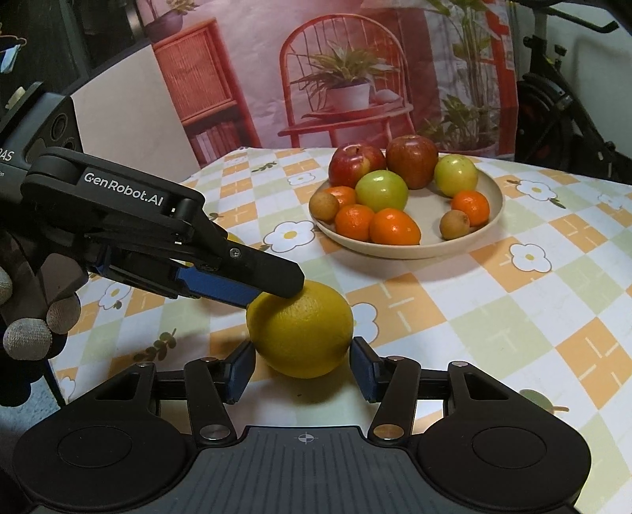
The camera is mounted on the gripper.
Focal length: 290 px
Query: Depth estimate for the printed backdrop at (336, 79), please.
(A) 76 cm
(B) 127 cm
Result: A
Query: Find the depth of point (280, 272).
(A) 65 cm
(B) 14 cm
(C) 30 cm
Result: B
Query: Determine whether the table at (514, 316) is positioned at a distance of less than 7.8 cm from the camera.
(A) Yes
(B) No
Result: B
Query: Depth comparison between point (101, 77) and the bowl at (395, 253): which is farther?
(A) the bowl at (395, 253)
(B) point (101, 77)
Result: B
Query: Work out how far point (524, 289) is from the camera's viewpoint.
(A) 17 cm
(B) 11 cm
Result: A
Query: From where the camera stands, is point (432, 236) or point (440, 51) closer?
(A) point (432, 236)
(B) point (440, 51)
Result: A
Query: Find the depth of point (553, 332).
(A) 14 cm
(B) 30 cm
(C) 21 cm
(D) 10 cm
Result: A
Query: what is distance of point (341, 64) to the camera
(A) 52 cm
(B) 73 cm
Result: B
